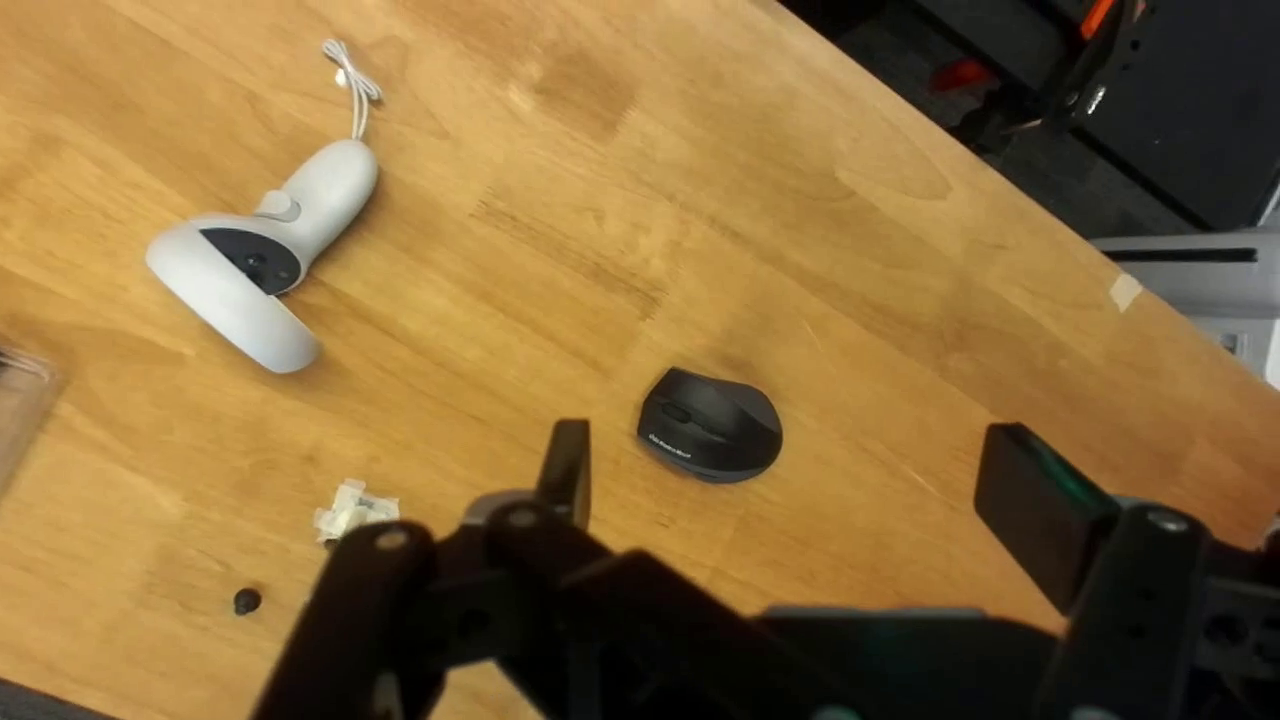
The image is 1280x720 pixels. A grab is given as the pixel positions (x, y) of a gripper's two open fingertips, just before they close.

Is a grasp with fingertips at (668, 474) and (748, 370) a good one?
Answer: Yes

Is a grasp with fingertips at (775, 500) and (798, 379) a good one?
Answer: No

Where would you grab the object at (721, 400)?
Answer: [[689, 488], [726, 365]]

